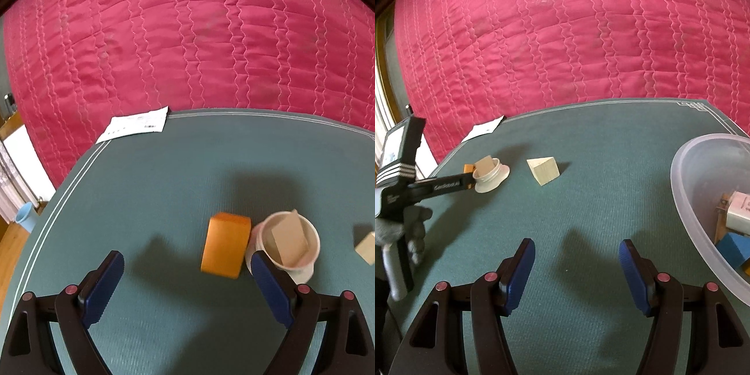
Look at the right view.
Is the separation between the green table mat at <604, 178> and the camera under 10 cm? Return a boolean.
false
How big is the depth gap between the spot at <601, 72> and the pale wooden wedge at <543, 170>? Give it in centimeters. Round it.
19 cm
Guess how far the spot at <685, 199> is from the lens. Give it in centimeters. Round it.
11 cm
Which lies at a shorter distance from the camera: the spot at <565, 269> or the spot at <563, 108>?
the spot at <565, 269>
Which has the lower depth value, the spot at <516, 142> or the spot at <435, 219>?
the spot at <435, 219>
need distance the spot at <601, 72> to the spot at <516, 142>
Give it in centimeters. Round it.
30 cm
